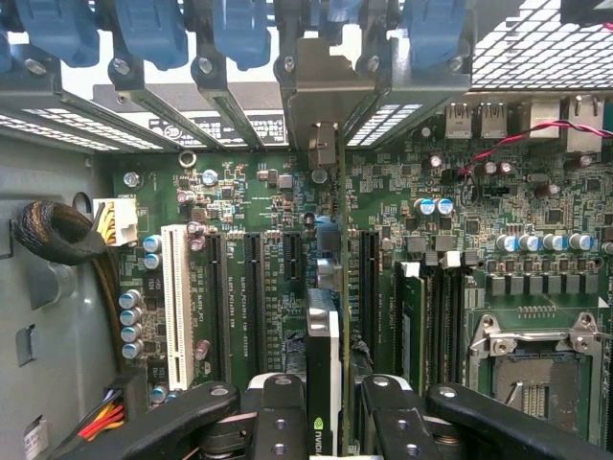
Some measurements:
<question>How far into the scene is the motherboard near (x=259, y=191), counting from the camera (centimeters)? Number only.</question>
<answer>20.2</answer>
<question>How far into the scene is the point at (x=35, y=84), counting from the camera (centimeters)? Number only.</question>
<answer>9.2</answer>
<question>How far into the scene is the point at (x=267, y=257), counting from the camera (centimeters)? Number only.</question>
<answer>20.5</answer>
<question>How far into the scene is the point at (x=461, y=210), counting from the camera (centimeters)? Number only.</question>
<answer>20.4</answer>
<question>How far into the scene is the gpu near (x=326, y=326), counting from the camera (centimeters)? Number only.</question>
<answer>13.7</answer>
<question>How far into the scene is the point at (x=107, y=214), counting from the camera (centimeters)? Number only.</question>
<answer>17.9</answer>
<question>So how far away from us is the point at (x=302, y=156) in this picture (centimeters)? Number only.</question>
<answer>20.1</answer>
